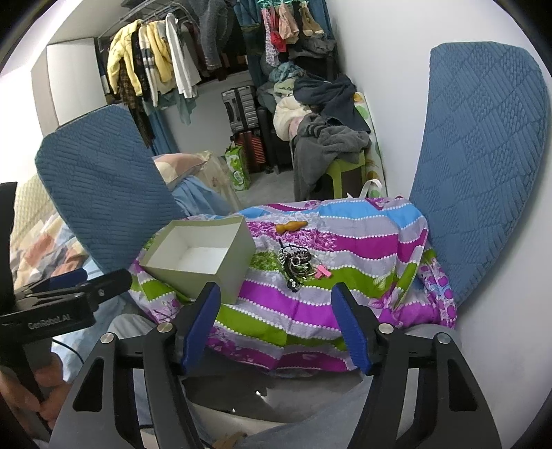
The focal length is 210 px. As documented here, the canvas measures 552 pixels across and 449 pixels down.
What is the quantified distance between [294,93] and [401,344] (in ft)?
4.662

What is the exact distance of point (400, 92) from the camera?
53.2cm

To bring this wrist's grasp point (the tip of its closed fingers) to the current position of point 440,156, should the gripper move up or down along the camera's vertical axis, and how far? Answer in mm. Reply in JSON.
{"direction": "up", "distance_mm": 206}

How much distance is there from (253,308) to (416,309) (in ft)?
1.102

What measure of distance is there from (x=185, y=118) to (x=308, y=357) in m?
2.067

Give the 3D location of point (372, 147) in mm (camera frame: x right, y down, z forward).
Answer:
(503, -421, 943)

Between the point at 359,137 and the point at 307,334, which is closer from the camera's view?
the point at 307,334

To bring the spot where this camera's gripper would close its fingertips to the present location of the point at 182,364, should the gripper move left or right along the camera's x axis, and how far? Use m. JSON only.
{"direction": "left", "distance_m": 0.034}

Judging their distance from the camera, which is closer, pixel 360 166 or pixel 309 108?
pixel 360 166

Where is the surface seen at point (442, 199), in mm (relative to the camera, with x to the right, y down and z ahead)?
(381, -69, 366)

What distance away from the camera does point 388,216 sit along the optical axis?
50.9cm

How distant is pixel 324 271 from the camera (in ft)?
1.489

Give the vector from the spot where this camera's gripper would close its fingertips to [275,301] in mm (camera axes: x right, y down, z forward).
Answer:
(2, 107, 285)

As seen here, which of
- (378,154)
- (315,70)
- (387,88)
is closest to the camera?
(387,88)

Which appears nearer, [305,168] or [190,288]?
[190,288]

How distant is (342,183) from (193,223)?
0.674 metres

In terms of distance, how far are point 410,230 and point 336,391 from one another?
0.569m

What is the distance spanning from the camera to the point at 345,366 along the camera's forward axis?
1.367ft

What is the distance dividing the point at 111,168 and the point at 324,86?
1.187m

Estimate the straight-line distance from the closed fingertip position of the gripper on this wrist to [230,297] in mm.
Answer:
326

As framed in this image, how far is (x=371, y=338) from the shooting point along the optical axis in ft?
0.232

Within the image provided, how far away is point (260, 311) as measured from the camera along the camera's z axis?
0.410 metres

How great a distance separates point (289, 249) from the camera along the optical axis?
531 millimetres

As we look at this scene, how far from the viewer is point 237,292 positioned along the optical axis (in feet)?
1.496

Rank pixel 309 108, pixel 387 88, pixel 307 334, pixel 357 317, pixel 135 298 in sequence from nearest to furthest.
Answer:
pixel 357 317 < pixel 307 334 < pixel 135 298 < pixel 387 88 < pixel 309 108

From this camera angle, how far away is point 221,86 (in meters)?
1.899

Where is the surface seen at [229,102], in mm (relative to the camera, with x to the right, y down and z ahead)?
(-386, -1095, 1553)
